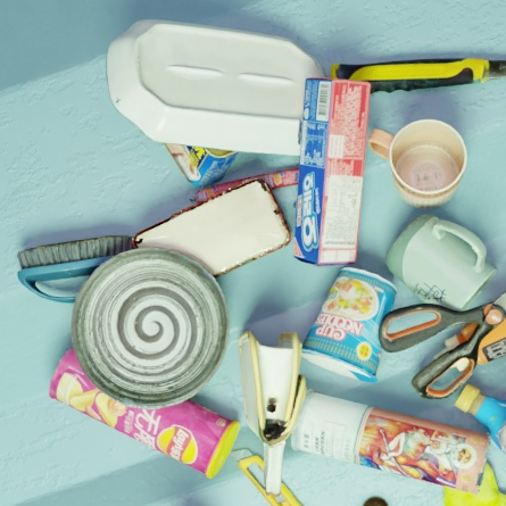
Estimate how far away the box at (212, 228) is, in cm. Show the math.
Opposite edges: (137, 247), (269, 188)
Physical size parallel to the image plane ≈ 16.6 cm
Size in the image = √((269 - 137)² + (247 - 188)²) = 145 px
Focal length ≈ 1040 px
Depth = focal length · physical size / size in the image = 1040 · 16.6 / 145 = 119.1 cm
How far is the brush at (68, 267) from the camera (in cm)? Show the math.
Opposite edges: (18, 263), (133, 245)
Physical size parallel to the image plane ≈ 13.5 cm
Size in the image = √((133 - 18)² + (263 - 245)²) = 116 px
Depth = focal length · physical size / size in the image = 1040 · 13.5 / 116 = 121.0 cm
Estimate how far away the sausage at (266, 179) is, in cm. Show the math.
Opposite edges: (193, 196), (298, 176)
Physical size parallel to the image plane ≈ 12.6 cm
Size in the image = √((298 - 193)² + (196 - 176)²) = 107 px
Depth = focal length · physical size / size in the image = 1040 · 12.6 / 107 = 122.5 cm
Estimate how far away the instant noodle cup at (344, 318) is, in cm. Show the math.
Opposite edges: (367, 270), (336, 373)
Physical size parallel to the image plane ≈ 12.1 cm
Size in the image = √((367 - 336)² + (373 - 270)²) = 108 px
Depth = focal length · physical size / size in the image = 1040 · 12.1 / 108 = 116.5 cm
